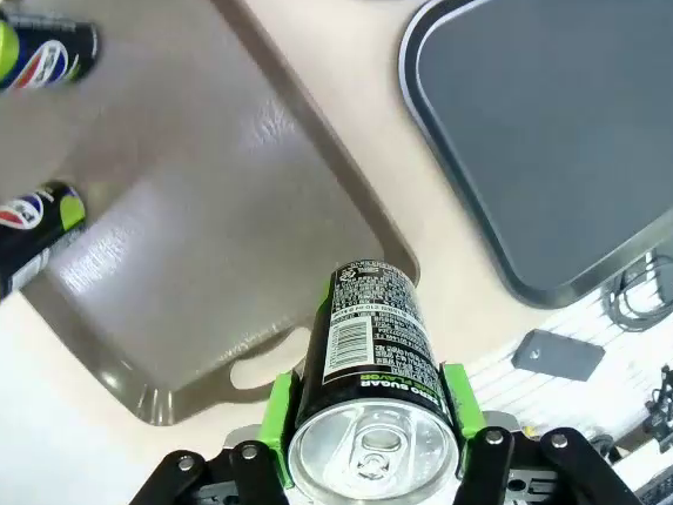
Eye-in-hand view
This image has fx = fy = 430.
I'd like the distance from the camera to point 216,367. Use inches.
around 13.7 in
Point 357,233 is how far from point 418,399 (inches)?
around 8.0 in
From the camera's point of view, which is nearer: point 453,174 or point 418,399?
point 418,399
